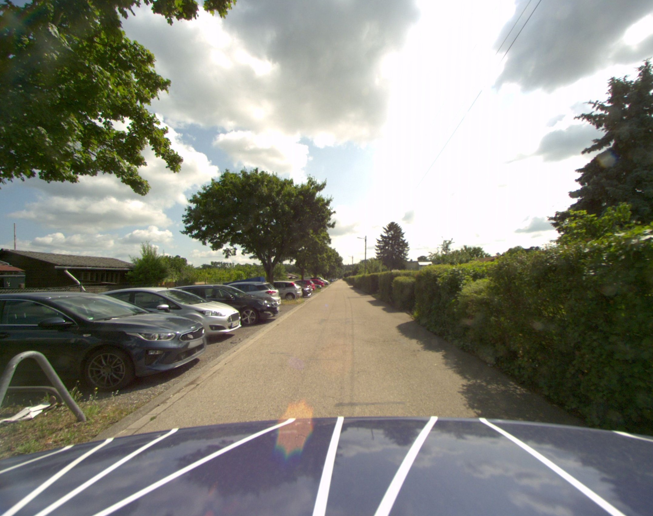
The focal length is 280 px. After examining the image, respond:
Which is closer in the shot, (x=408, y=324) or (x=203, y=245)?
(x=408, y=324)

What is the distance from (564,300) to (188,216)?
1750 centimetres

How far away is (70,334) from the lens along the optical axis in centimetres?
408

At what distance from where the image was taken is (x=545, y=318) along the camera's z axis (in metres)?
3.13

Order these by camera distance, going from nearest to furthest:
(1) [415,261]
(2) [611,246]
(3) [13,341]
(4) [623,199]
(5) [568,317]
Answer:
1. (5) [568,317]
2. (2) [611,246]
3. (3) [13,341]
4. (4) [623,199]
5. (1) [415,261]

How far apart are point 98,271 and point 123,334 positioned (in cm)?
1170

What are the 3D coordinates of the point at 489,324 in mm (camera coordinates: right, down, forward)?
(2626, 1071, 4218)

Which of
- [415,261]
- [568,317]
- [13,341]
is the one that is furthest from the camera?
[415,261]

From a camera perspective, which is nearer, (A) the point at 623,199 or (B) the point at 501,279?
(B) the point at 501,279

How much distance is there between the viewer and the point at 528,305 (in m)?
3.21

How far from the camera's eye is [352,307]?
48.7 ft

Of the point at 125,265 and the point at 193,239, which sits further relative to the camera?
the point at 125,265

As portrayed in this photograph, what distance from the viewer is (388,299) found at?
14.9m

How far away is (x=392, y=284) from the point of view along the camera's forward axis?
48.7 ft

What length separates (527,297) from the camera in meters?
3.26

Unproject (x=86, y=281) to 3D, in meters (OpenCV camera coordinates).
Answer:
(-10.86, 1.11, 13.22)

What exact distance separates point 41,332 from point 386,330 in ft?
23.5

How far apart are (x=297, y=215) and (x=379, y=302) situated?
7053 millimetres

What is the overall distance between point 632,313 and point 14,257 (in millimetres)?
17886

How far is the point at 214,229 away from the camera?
15.4m

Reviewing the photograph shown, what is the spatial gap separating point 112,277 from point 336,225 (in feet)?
38.9

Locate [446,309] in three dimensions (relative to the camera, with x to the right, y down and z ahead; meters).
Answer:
(2.93, 1.25, 6.49)

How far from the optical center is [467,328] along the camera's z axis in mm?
5192
